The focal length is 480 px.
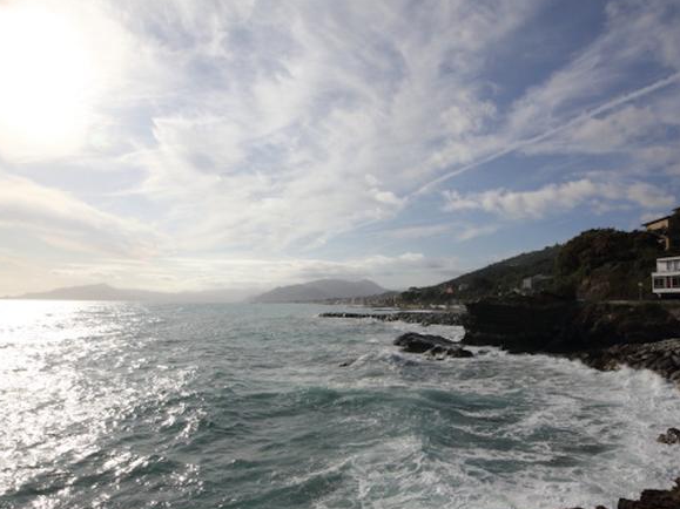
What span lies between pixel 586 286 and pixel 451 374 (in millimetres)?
38875

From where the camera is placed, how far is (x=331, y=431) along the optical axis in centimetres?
1758

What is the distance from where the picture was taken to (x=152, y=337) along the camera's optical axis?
62.1 m

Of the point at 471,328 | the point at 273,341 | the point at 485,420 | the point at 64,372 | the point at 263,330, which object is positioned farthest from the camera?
the point at 263,330

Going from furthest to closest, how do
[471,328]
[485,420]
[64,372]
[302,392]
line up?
[471,328], [64,372], [302,392], [485,420]

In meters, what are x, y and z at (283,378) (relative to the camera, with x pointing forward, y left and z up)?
(29.70, 3.31, -7.83)

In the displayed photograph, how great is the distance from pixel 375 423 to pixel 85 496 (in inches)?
379

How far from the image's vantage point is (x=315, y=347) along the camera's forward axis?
4662cm

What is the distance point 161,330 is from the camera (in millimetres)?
73971

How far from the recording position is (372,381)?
90.3 ft

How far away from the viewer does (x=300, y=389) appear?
25.5 metres

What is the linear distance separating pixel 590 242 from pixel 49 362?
67311 mm

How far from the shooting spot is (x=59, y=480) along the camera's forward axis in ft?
46.1

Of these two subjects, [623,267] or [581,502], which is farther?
[623,267]

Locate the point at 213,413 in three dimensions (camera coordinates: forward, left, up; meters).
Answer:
(20.81, 5.31, -6.95)

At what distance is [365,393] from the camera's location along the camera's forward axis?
23927mm

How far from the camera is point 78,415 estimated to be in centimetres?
2182

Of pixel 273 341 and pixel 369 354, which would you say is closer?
pixel 369 354

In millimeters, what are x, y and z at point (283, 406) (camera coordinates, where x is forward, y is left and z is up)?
(21969, 2462, -7103)

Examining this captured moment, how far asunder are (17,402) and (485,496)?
24.1m

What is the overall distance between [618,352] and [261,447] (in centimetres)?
2714

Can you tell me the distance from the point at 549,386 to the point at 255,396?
15.4 m
